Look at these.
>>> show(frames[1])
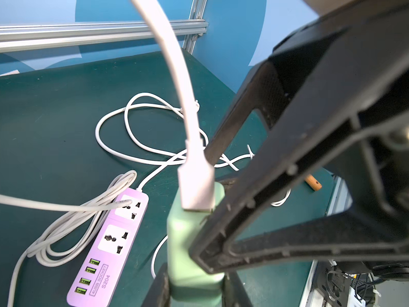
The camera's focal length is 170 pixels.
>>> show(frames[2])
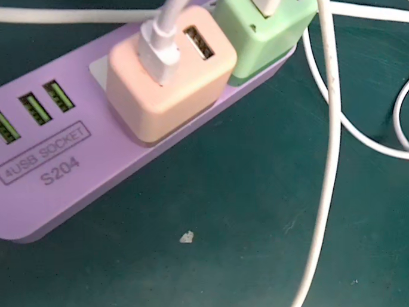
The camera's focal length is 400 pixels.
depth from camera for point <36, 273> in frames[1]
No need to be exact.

The camera is separated from point <36, 273> in frames[1] by 20 cm.

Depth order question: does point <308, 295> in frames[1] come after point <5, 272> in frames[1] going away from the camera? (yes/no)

yes

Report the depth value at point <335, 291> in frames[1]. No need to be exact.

Along the camera's viewing axis, point <335, 291> in frames[1] is 33 cm out.

